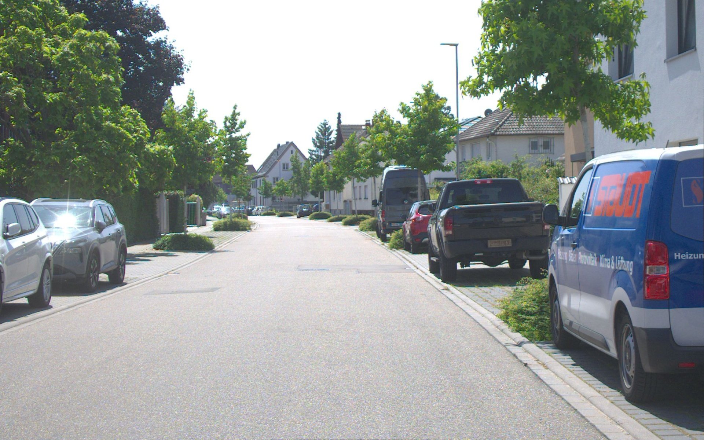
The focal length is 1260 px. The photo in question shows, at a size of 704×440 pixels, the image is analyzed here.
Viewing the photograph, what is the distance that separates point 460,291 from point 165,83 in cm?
3470

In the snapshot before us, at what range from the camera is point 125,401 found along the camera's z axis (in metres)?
9.58

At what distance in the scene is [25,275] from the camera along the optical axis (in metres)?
17.4

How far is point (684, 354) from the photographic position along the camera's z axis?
8.49 m

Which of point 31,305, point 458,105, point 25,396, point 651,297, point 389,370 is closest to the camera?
point 651,297

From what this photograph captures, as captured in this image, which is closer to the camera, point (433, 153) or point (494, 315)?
point (494, 315)

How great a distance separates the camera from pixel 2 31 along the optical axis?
39.2m

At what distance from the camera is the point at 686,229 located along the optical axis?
28.2 ft

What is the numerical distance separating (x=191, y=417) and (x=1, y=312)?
8.15 meters

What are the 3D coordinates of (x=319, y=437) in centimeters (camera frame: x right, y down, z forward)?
(-19, 142, 811)

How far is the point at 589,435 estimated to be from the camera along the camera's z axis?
825cm

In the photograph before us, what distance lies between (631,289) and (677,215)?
2.64ft

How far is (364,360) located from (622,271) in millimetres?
3310

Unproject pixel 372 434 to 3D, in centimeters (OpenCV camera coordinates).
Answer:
(15, 142, 818)

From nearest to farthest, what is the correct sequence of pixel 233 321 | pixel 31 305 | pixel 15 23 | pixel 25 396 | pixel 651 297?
pixel 651 297, pixel 25 396, pixel 233 321, pixel 31 305, pixel 15 23

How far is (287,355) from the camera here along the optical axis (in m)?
12.3

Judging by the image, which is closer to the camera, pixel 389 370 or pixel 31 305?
pixel 389 370

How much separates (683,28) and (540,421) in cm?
1525

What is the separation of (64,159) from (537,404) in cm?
2663

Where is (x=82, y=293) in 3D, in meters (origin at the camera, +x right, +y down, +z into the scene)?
(-4.75, 1.38, 22.34)

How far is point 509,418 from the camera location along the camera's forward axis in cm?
894

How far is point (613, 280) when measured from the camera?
32.3 feet

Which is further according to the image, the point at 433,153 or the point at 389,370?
the point at 433,153
